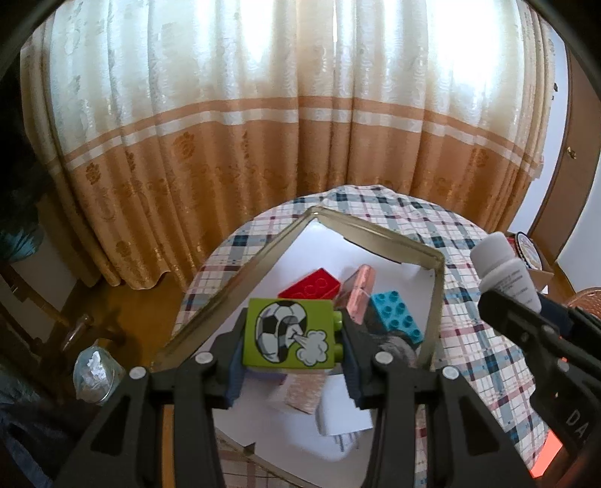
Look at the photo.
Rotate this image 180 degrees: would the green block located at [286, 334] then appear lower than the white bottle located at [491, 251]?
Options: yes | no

no

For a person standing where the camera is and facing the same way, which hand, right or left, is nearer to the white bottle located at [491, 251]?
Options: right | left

right

